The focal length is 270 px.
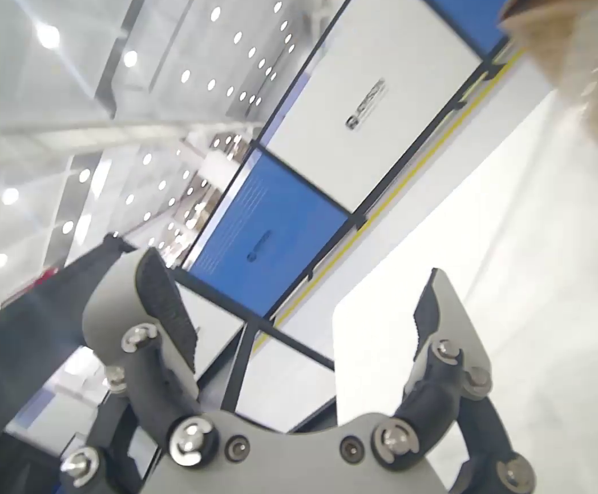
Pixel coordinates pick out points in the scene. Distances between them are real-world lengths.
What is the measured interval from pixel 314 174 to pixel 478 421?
232.0cm

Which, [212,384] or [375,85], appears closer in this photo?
[212,384]

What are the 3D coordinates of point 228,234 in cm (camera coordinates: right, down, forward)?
(-65.4, -11.8, 254.5)

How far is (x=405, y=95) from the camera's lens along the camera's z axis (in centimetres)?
204.9

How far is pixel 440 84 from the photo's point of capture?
6.604 feet

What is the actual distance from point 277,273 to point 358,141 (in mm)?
1395

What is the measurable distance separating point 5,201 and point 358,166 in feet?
14.854

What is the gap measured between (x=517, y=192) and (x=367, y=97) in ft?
6.733

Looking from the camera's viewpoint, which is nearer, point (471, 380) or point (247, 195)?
point (471, 380)

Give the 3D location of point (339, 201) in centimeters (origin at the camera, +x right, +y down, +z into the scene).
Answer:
(35.7, -39.1, 239.3)

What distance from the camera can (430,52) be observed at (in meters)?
1.931

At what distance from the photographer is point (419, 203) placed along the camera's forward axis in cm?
182.4

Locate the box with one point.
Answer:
[578,29]

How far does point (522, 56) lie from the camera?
1715mm

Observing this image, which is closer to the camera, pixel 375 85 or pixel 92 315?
pixel 92 315

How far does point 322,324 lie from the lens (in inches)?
77.74

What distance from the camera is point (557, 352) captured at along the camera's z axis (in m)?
0.196

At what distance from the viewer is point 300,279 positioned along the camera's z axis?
2726 mm
